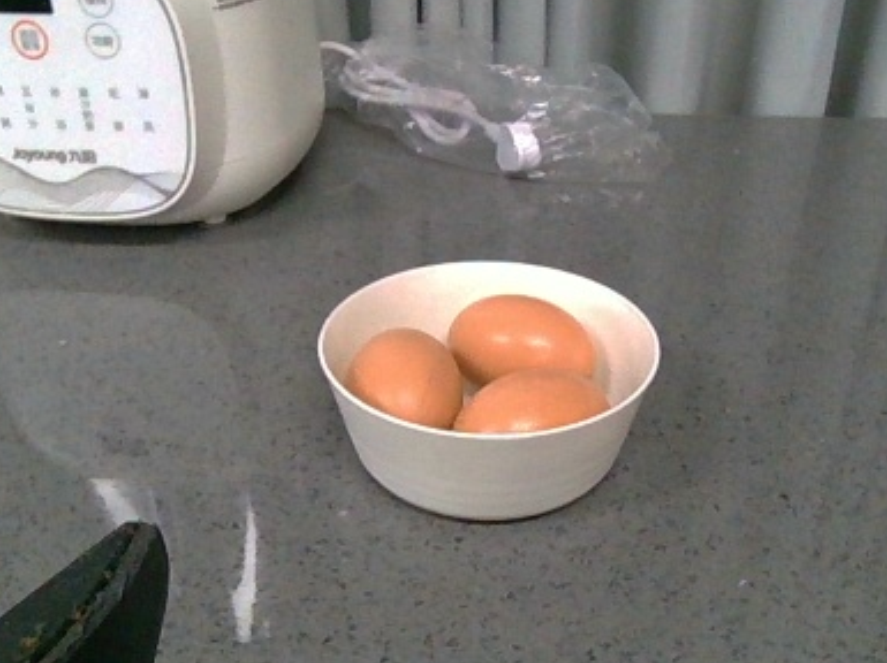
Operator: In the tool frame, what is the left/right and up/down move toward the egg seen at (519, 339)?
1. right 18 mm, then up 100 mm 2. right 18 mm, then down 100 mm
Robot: 2. right 18 mm, then down 100 mm
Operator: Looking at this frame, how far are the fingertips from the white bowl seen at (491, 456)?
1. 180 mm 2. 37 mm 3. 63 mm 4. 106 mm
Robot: 1. 180 mm
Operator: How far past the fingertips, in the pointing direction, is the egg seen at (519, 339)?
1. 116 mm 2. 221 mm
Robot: 2. 221 mm
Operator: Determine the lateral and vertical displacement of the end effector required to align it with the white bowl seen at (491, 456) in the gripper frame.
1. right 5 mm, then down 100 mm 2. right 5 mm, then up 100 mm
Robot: 1. right 5 mm, then down 100 mm
